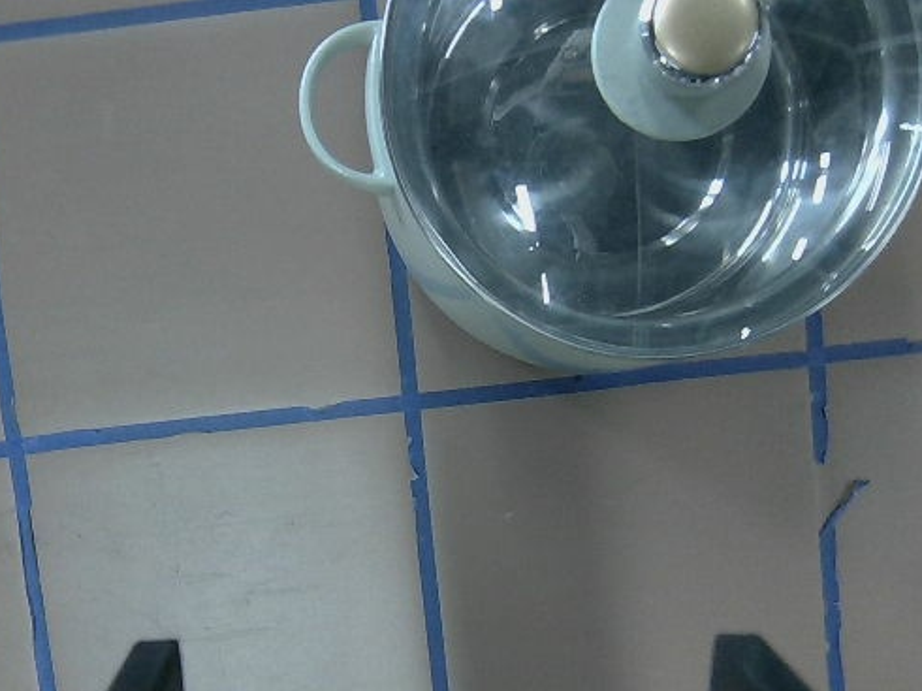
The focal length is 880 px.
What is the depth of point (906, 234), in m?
0.508
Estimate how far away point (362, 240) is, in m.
0.513
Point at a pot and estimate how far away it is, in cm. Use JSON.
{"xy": [518, 319], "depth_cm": 38.0}
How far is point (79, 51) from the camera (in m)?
0.507
